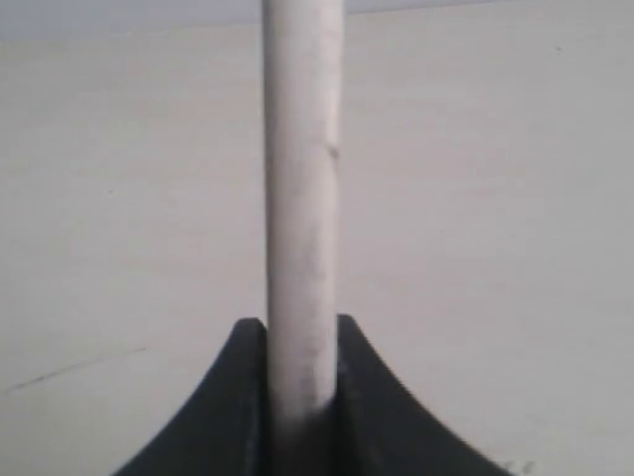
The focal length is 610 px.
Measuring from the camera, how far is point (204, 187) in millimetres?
365

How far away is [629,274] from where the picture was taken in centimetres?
26.2

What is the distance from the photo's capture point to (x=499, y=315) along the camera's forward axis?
0.261 meters

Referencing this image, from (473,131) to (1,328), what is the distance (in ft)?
0.902

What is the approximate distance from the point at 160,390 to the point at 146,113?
0.247 m

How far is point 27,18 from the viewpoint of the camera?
607 millimetres

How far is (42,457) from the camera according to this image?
0.837 ft

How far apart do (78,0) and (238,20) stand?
16.9 cm

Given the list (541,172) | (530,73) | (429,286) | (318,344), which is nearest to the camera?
(318,344)

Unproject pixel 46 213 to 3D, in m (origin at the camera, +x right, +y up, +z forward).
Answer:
(-0.170, 0.016, 0.379)

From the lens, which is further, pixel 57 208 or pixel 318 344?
pixel 57 208

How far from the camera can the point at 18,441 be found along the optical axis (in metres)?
0.263

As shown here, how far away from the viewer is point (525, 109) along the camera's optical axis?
1.163 ft

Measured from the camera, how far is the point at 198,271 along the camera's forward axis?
0.314 metres

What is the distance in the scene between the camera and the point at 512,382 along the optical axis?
23.8 centimetres

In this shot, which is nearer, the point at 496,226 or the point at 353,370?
the point at 353,370

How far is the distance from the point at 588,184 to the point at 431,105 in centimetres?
11.1

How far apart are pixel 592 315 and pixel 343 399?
0.631ft

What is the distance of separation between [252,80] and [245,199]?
0.139 m

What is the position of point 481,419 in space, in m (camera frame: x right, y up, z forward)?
(0.059, -0.065, 0.230)

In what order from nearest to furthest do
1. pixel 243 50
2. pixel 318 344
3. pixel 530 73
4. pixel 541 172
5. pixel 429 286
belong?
pixel 318 344 < pixel 429 286 < pixel 541 172 < pixel 530 73 < pixel 243 50

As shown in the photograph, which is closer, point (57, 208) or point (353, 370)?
point (353, 370)

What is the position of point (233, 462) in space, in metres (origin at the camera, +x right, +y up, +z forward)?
(-0.010, -0.026, 0.073)
